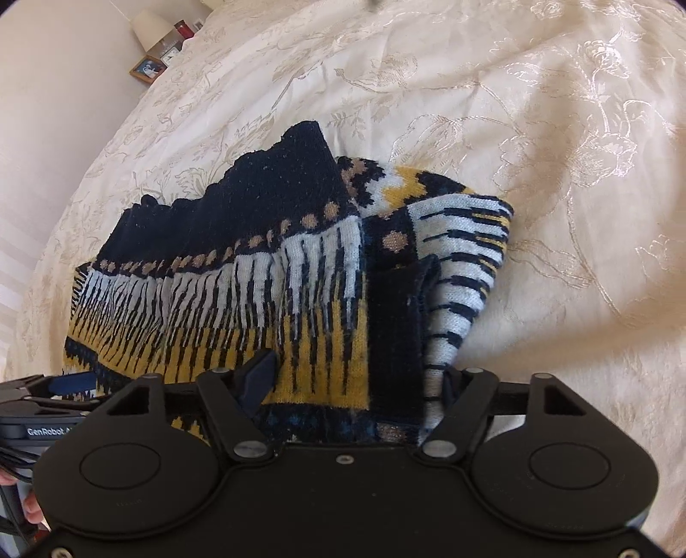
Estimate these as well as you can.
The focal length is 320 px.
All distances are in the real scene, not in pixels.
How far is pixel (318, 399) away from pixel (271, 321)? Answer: It's about 0.049m.
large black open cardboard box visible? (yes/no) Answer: no
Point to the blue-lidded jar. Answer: This image doesn't seem to have a blue-lidded jar in it.
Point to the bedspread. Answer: (536, 171)
